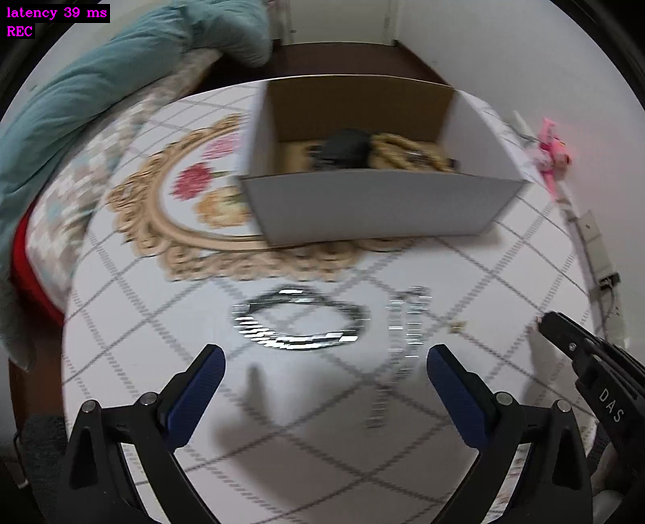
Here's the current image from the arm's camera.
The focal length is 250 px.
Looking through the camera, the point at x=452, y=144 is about 193 mm away.
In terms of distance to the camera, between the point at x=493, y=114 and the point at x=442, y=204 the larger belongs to the point at x=493, y=114.
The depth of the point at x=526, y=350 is 142 mm.
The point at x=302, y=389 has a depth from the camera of 140 mm.
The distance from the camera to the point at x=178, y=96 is 361 mm.
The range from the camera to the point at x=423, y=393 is 137 mm.
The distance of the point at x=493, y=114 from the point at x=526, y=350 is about 351 mm.
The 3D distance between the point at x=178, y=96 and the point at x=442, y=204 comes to 565 mm.
